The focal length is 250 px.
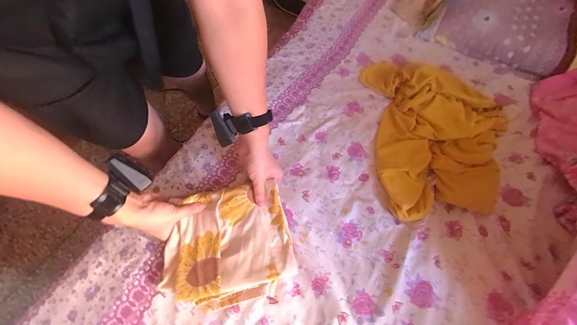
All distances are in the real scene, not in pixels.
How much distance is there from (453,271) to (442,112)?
38.1 centimetres

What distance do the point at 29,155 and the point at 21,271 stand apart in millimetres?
1125

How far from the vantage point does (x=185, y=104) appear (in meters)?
1.39

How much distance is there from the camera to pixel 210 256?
0.46 m

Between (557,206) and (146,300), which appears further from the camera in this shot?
(557,206)

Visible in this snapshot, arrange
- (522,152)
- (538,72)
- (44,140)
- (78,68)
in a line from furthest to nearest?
(538,72) → (522,152) → (78,68) → (44,140)

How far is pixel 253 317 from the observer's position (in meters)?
0.46

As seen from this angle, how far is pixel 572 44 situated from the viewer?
2.591 ft

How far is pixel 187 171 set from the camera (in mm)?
586

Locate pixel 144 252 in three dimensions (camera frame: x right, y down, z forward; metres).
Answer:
(-0.288, 0.180, 0.508)

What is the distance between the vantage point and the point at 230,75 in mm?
403

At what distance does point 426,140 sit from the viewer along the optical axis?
639 mm

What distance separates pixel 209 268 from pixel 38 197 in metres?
0.27

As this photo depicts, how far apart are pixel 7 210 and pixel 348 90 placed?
1502 mm

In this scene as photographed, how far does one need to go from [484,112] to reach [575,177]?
0.24 m

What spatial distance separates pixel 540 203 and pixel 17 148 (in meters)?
0.97

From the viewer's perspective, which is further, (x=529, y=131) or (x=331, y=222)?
(x=529, y=131)

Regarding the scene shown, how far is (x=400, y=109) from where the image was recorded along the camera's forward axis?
68.4 cm

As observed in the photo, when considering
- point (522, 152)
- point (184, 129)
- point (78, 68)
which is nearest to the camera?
point (78, 68)

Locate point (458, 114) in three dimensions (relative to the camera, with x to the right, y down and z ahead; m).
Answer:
(0.436, -0.122, 0.651)

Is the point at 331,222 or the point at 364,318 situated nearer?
the point at 364,318

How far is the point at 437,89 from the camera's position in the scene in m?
0.68

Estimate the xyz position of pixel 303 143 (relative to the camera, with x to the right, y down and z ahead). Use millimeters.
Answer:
(37, -48, 638)
